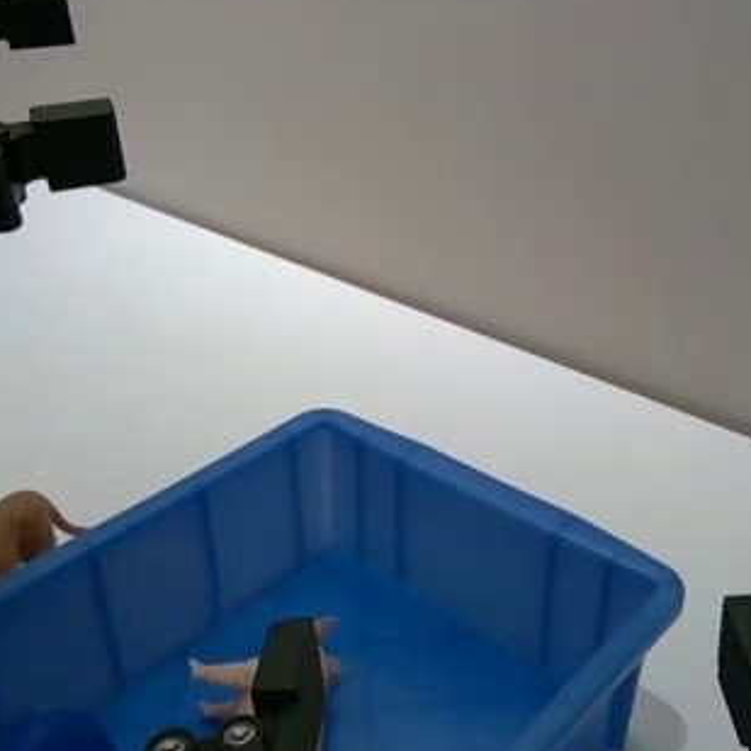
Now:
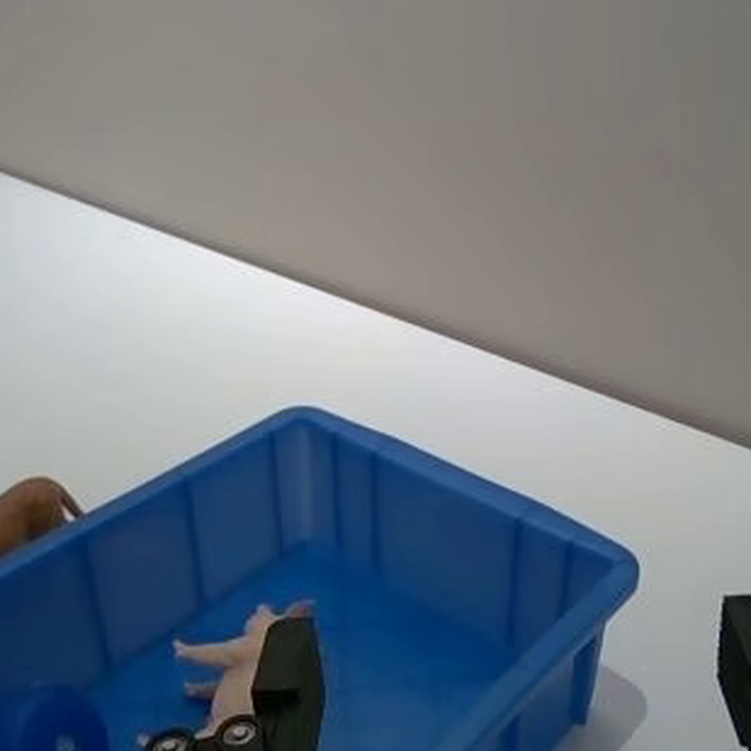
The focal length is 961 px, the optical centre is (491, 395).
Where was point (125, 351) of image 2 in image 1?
[141, 346]
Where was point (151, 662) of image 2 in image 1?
[165, 680]
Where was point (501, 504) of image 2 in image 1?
[536, 517]
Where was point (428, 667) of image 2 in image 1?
[457, 687]
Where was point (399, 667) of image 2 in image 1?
[426, 686]
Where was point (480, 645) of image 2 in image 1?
[510, 663]
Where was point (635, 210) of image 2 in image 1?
[672, 203]
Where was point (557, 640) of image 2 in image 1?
[600, 669]
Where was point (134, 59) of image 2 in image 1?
[152, 44]
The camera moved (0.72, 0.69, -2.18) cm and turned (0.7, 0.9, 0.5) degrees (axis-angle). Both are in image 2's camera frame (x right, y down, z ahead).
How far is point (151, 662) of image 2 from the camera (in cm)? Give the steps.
Same point in image 1: (165, 680)
Lens distortion: small
With the camera's turn undone = (165, 680) rotated by (-0.7, -0.9, -0.5) degrees = (149, 697)
Parallax in y = 697 - 662 = 35 px
Pixels from centre = 697 - 395 = 302 px
Depth = (focal length * move down - pixels from centre * move ahead) / parallax = (961 * 0.69 - 302 * (-2.18)) / 35 = (663.09 - (-658.36)) / 35 = 1321.45 / 35 = 37.8 cm
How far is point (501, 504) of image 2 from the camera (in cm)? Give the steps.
Same point in image 1: (536, 517)
Lens distortion: small
With the camera's turn undone = (536, 517) rotated by (-0.7, -0.9, -0.5) degrees = (522, 529)
Parallax in y = 529 - 504 = 25 px
Pixels from centre = 529 - 395 = 134 px
Depth = (focal length * move down - pixels from centre * move ahead) / parallax = (961 * 0.69 - 134 * (-2.18)) / 25 = (663.09 - (-292.12)) / 25 = 955.21 / 25 = 38.2 cm
